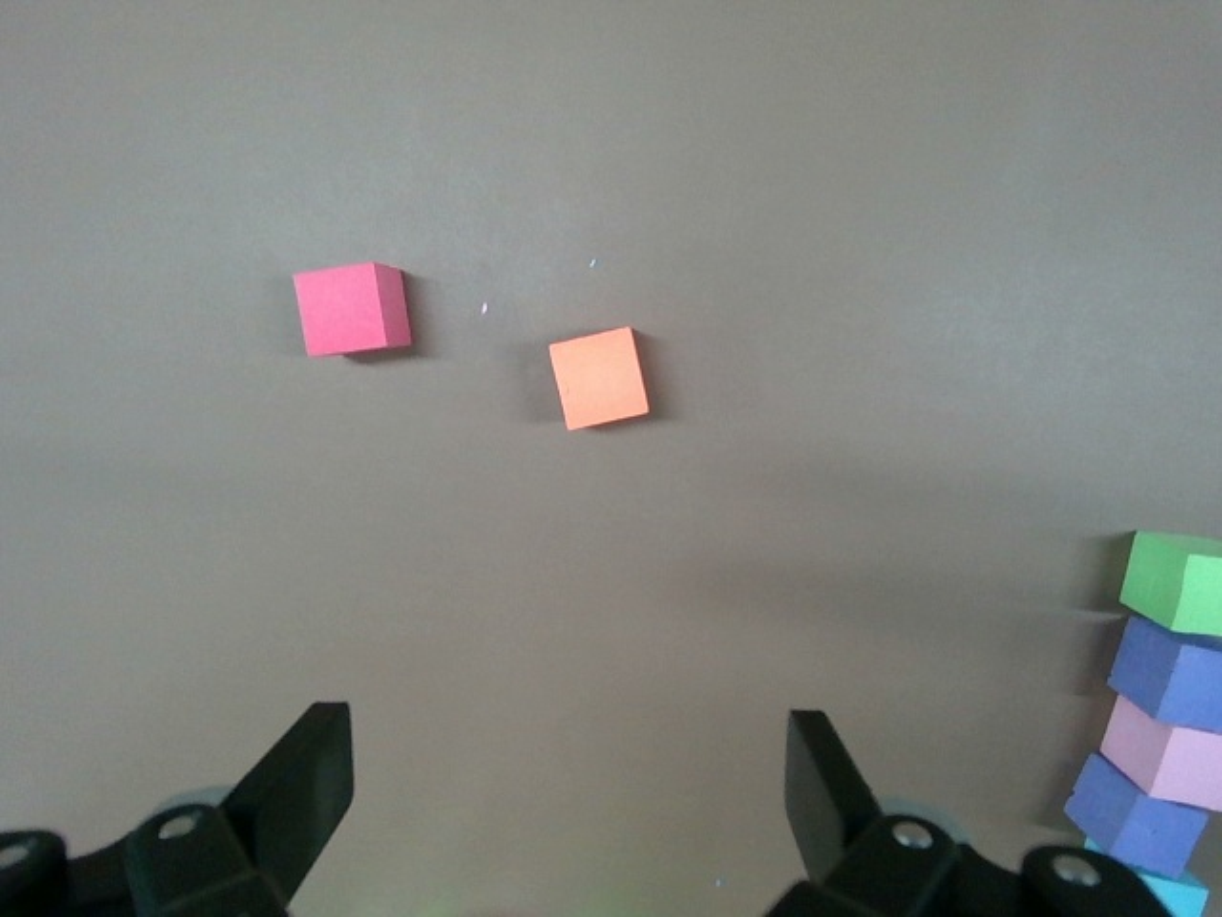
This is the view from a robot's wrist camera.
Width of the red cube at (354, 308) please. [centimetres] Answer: 7.9 cm.
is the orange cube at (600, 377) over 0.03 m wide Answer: Yes.
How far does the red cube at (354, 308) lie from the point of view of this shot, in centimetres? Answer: 51.8 cm.
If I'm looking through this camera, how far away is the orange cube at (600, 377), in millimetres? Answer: 520 mm.
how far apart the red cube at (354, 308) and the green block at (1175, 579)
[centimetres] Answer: 62.6 cm.
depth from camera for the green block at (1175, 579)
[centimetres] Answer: 53.9 cm.
